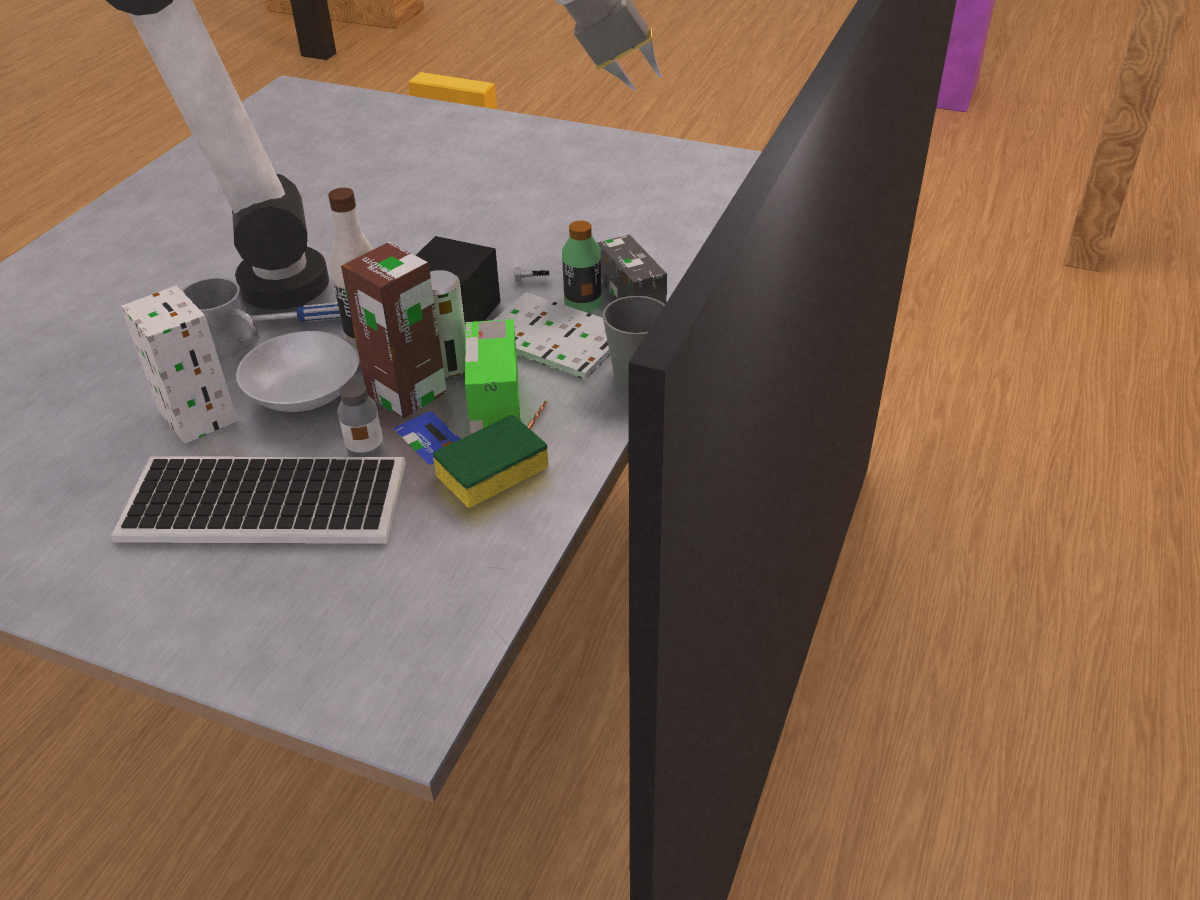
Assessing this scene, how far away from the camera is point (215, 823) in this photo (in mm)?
1681

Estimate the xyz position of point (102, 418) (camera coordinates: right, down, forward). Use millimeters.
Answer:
(-619, -39, 1375)

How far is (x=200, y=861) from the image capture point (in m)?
1.635

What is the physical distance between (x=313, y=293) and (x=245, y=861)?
841mm

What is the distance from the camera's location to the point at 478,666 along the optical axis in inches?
42.34

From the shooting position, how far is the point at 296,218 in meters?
1.476

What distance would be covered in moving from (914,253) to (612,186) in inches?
52.57

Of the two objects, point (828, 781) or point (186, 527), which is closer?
point (186, 527)

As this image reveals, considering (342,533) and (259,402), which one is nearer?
(342,533)

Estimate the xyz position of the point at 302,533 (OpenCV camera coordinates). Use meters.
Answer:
(-0.322, 0.090, 1.197)

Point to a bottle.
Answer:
(359, 421)

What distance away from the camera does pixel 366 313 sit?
128.8 centimetres

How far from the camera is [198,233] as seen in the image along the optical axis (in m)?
1.713

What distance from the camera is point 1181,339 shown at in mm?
2565

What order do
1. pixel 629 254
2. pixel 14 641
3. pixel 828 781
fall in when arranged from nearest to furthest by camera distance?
pixel 14 641 → pixel 629 254 → pixel 828 781

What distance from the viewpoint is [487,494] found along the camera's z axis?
49.05 inches

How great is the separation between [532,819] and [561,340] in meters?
0.739

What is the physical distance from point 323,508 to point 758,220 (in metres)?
0.699
